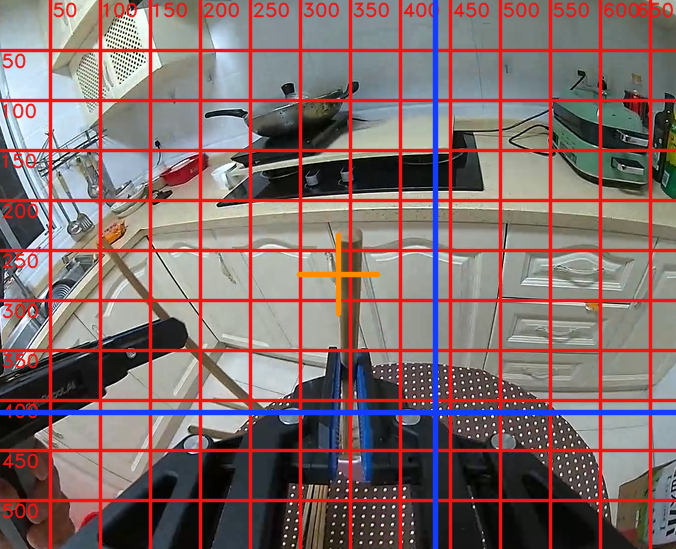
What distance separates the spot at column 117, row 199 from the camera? 1203 mm
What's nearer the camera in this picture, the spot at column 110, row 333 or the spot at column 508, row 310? the spot at column 508, row 310
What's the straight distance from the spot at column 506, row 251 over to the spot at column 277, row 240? 568 mm
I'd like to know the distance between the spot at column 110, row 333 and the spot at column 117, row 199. 717 mm
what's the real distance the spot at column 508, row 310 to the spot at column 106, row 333 1290 mm
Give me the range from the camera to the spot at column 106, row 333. 866 mm
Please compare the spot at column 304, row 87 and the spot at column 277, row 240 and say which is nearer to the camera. the spot at column 277, row 240
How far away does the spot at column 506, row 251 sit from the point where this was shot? 591 mm
